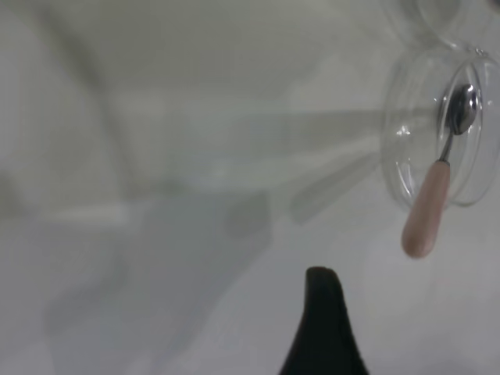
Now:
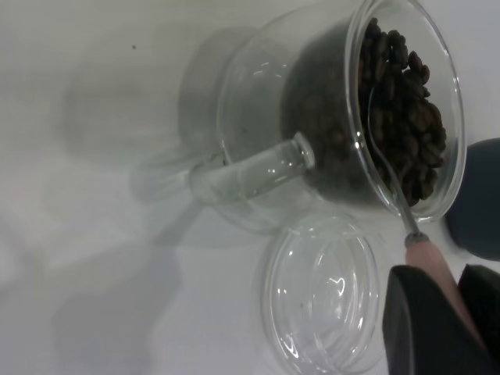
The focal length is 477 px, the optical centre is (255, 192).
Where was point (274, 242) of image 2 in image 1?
[407, 54]
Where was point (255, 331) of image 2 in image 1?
[372, 134]
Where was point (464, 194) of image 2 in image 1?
out of view
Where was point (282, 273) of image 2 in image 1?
[406, 89]
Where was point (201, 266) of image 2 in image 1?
[347, 43]
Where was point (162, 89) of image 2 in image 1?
out of view
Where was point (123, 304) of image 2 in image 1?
[283, 44]
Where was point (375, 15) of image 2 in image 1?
out of view
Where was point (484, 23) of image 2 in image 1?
out of view
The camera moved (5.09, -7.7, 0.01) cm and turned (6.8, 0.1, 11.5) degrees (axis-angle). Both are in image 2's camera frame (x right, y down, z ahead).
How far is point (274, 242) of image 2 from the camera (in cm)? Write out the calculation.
Match in image 1: (407, 54)
Lens distortion: small
Corrected for the turn = (407, 54) rotated by (-6.8, -0.1, -11.5) degrees = (377, 87)
Parallax in y = 87 - 242 = -155 px
Pixels from centre = 87 - 192 = -105 px
Depth = (focal length · move down - pixels from centre · move ahead) / parallax = (477 · (-7.7) - (-105) · 0.01) / (-155) = (-3672.9 - (-1.05)) / (-155) = -3671.85 / (-155) = 23.7 cm
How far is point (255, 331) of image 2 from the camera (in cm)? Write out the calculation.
Match in image 1: (372, 134)
Lens distortion: small
Corrected for the turn = (372, 134) rotated by (-6.8, -0.1, -11.5) degrees = (362, 169)
Parallax in y = 169 - 331 = -162 px
Pixels from centre = 169 - 192 = -23 px
Depth = (focal length · move down - pixels from centre · move ahead) / parallax = (477 · (-7.7) - (-23) · 0.01) / (-162) = (-3672.9 - (-0.23)) / (-162) = -3672.67 / (-162) = 22.7 cm
